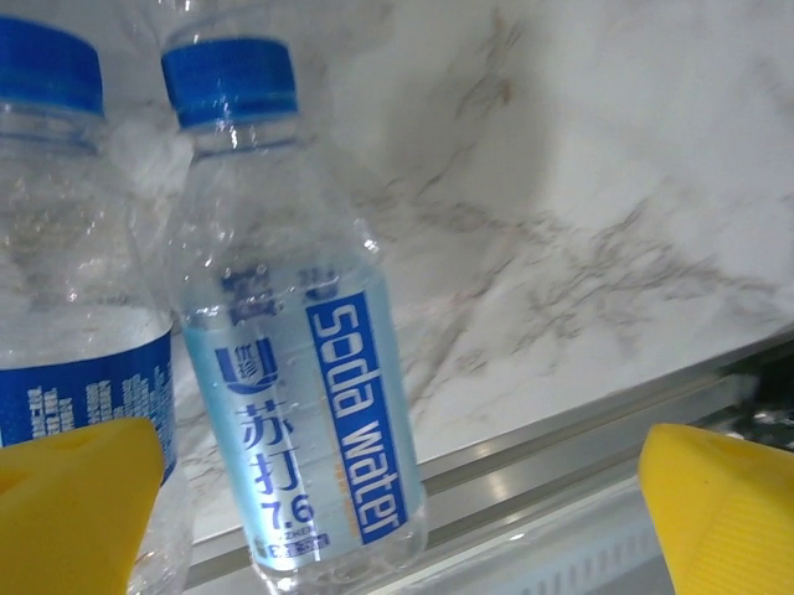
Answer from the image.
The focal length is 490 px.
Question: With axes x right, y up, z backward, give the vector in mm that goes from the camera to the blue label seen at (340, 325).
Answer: (-14, -8, -124)

